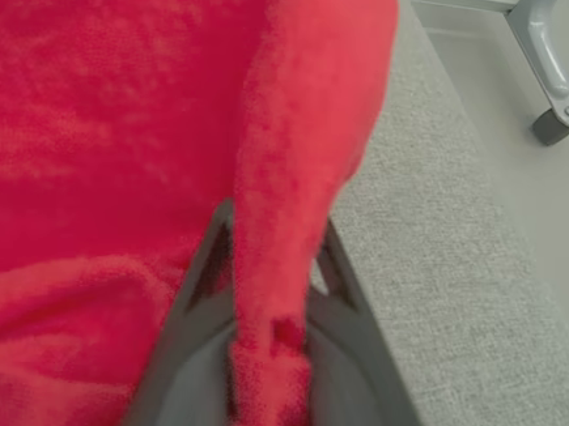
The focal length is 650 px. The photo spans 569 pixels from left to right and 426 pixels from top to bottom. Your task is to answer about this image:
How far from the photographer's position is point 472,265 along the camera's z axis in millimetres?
194

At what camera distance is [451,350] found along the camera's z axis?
0.17 m

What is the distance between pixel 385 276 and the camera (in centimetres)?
17.9

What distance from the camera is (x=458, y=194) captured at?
208 millimetres

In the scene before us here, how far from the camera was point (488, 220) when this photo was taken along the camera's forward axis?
0.21 meters
